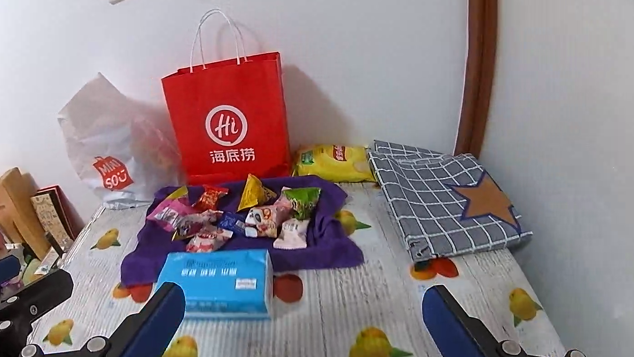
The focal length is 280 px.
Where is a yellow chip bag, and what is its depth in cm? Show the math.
Position in the image: (254, 194)
Opposite edges: (242, 192), (269, 200)
Span in the image = sqrt((269 - 242)^2 + (200 - 192)^2) = 28 px
True span ≈ 5.4 cm
Distance = focal length * true span / span in the image = 280 * 5.4 / 28 = 54.0 cm
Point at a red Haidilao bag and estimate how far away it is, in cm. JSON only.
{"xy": [226, 108], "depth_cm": 48.9}
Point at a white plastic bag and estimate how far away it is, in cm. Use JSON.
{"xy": [117, 151], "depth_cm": 47.2}
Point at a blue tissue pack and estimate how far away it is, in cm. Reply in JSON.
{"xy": [224, 285], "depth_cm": 33.0}
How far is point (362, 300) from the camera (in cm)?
36.7
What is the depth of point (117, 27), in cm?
44.4
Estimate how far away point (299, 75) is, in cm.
57.0
